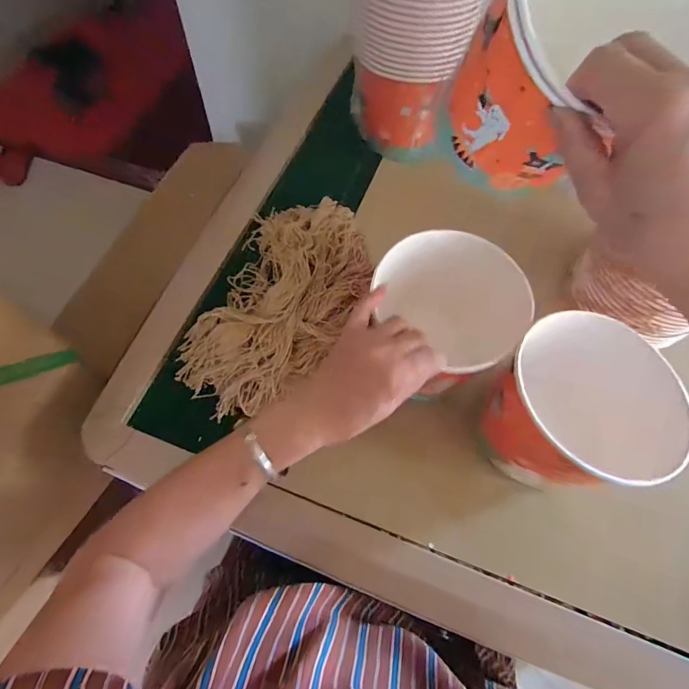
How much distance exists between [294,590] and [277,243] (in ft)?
1.328

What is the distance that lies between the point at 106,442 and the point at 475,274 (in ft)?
1.466

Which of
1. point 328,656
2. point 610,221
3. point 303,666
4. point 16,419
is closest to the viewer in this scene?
point 610,221

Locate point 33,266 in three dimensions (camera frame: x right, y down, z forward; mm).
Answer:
(-377, -95, 508)

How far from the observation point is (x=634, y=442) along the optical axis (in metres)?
0.393

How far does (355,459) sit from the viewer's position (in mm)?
478

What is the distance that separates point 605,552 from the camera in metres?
0.457

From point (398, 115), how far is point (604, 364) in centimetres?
45.6

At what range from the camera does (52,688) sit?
8.47 inches

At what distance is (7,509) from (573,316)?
28.22 inches

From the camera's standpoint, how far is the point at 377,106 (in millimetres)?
633

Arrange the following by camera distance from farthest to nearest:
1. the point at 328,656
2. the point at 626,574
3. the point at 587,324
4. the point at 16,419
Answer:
the point at 16,419 > the point at 626,574 > the point at 587,324 > the point at 328,656

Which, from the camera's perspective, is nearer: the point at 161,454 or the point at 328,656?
the point at 328,656

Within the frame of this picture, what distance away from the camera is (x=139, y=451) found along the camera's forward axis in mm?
487

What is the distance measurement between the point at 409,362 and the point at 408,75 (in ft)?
1.402

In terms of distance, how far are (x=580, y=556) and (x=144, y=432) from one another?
1.706ft

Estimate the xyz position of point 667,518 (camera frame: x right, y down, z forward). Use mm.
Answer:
(320, 172, 415)

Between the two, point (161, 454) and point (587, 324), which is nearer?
point (587, 324)

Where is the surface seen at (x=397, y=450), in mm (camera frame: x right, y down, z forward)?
(63, 124, 492)

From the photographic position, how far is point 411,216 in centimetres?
68.8

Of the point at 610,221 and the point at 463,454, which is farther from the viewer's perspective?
the point at 463,454

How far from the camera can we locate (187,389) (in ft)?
1.658

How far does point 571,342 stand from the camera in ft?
1.343
